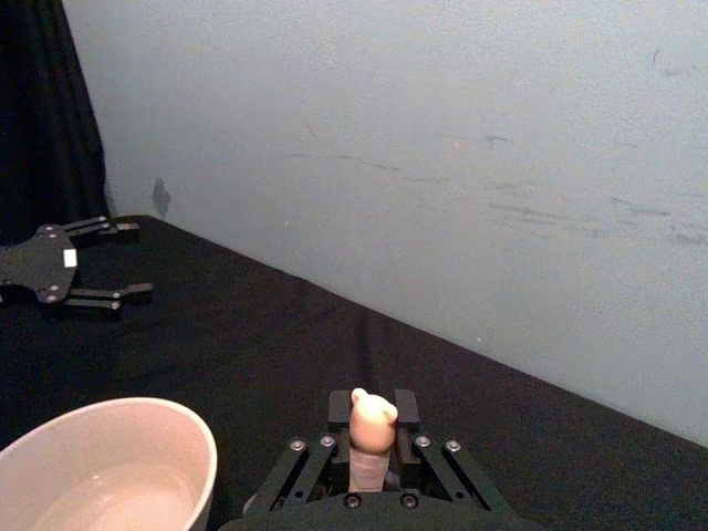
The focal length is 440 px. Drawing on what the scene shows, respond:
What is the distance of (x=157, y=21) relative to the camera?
0.627 metres

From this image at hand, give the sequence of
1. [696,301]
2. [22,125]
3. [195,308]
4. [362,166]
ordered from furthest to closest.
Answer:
[22,125] → [195,308] → [362,166] → [696,301]

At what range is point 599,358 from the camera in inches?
15.40

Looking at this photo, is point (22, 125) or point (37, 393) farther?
point (22, 125)

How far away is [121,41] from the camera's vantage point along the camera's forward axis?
704mm

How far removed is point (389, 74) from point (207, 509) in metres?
0.392

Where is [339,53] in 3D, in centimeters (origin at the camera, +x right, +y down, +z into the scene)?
(-1.3, -22.3, 45.5)

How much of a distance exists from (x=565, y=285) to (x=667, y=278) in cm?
7.6

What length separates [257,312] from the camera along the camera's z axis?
52.3cm

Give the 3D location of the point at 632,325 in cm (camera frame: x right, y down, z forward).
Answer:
(23.7, 5.1, 36.4)

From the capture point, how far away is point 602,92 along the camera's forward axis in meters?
0.322

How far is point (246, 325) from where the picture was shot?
19.60 inches

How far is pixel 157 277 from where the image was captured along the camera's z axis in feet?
1.995

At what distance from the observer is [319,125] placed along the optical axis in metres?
0.505

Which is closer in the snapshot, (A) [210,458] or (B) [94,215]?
(A) [210,458]

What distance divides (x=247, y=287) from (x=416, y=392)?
0.282m

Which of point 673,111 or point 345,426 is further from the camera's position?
point 673,111

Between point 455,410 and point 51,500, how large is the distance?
298 millimetres

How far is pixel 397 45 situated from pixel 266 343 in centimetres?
32.7

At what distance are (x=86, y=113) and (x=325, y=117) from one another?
1.995ft

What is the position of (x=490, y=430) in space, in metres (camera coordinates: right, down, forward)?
(0.116, 0.138, 0.361)

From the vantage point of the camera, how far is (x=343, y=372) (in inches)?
16.77

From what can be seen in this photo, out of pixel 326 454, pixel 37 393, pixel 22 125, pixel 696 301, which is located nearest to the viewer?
pixel 326 454
